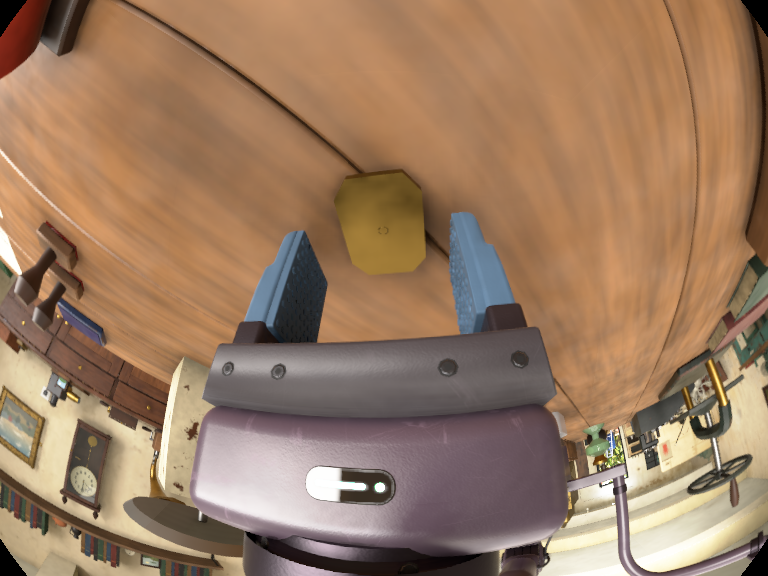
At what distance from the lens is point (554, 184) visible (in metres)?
0.111

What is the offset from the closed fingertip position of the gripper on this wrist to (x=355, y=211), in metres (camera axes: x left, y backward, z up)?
(0.012, 0.005, 0.018)

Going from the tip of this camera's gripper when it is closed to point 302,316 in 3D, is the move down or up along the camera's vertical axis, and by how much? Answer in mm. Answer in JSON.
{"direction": "down", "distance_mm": 29}

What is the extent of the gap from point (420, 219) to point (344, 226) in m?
0.037

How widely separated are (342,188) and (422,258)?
5.7 centimetres

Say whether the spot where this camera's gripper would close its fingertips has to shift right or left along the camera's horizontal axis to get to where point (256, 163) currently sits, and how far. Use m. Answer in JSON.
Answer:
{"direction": "left", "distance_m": 0.057}

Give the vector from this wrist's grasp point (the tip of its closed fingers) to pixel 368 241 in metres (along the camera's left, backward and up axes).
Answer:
(0.007, -0.008, 0.006)

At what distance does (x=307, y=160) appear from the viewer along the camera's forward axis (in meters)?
0.109

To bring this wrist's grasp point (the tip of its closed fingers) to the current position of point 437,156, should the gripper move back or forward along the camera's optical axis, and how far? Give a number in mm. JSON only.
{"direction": "back", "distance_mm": 23}

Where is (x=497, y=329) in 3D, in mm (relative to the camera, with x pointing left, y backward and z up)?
(-31, -71, -11)

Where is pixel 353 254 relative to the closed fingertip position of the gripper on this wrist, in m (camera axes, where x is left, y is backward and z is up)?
(0.015, -0.015, 0.001)

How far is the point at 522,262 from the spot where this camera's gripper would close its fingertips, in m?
0.086

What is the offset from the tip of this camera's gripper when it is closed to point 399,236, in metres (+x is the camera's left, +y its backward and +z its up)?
(-0.009, -0.005, 0.008)

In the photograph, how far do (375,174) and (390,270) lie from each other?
0.058 metres

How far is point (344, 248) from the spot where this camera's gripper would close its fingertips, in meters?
0.027

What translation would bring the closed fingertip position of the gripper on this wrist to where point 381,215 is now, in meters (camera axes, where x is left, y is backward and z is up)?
(0.000, 0.004, 0.017)

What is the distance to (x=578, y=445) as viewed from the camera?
216.82 inches

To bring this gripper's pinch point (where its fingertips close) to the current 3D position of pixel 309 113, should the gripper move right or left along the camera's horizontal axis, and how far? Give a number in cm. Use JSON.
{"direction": "left", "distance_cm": 2.9}

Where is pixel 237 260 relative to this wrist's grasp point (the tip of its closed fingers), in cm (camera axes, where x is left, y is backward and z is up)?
(9.0, -2.5, 0.0)

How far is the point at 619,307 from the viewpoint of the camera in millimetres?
183
